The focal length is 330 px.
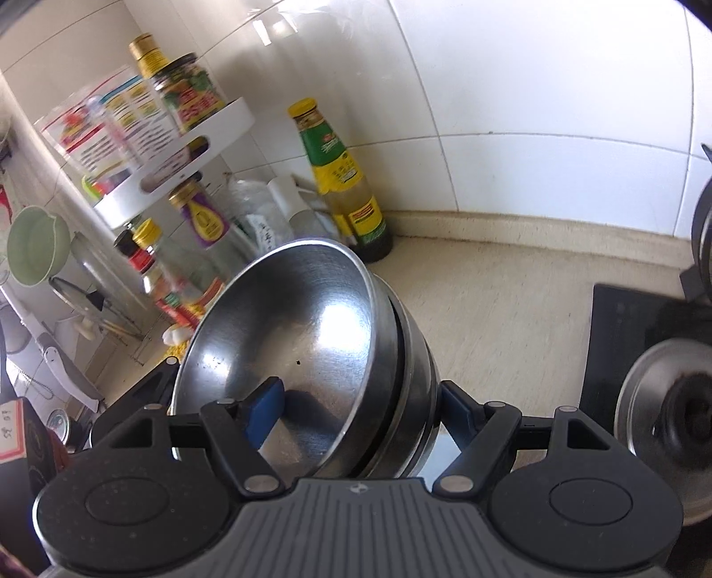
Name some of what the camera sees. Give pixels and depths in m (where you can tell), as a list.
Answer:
- white shelf (173,164): 0.279 m
- yellow-capped sauce bottle (342,177): 0.409 m
- steel pot lid (667,426)
- beige counter (503,302): 0.387 m

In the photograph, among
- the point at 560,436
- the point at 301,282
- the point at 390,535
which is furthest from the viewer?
the point at 301,282

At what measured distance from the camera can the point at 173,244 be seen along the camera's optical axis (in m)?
0.34

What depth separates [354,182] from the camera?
422 mm

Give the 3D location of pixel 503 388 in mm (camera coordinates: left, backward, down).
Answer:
(-152, -319, 88)

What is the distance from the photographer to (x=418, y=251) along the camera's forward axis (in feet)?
1.64

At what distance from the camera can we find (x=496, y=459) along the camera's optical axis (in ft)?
0.21

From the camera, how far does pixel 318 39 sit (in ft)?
1.03

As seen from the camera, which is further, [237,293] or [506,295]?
[506,295]

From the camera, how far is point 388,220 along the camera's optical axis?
521 millimetres

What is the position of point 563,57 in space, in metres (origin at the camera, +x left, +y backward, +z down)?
(-0.207, -0.214, -0.252)

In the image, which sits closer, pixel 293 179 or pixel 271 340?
pixel 271 340

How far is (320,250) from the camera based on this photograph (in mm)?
139

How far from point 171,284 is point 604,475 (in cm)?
42.1

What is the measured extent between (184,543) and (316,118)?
0.42m

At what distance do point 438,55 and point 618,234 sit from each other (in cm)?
31.4

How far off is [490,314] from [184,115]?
42.2 cm

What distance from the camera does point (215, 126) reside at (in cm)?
29.0
